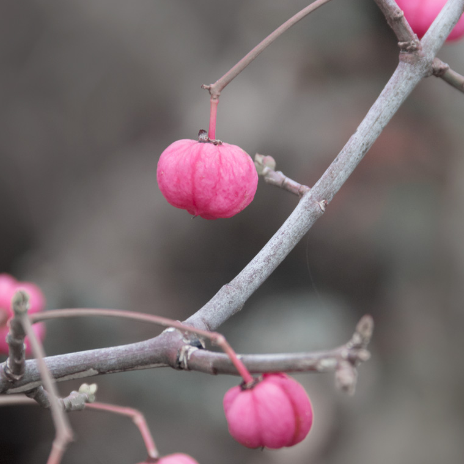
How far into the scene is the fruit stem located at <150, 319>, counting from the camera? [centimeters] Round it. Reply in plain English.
The camera sees the fruit stem located at <150, 319> at a depth of 10 cm.
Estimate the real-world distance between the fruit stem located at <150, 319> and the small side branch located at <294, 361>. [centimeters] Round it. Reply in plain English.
The 3D distance between the fruit stem located at <150, 319> and the small side branch located at <294, 361> comes to 2 cm.
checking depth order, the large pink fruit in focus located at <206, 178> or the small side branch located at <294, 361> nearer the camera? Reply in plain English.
Of the large pink fruit in focus located at <206, 178> and the small side branch located at <294, 361>, the camera is closer to the small side branch.
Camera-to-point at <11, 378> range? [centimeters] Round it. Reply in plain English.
The estimated depth of the point at <11, 378> from the camera is 11 cm.
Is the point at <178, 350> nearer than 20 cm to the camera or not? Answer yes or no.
Yes.
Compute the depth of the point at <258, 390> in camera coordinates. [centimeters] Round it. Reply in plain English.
Along the camera's viewing axis, the point at <258, 390> is 10 cm out.
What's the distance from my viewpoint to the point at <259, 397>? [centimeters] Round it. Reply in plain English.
In this image, the depth of the point at <259, 397> is roughly 10 cm.
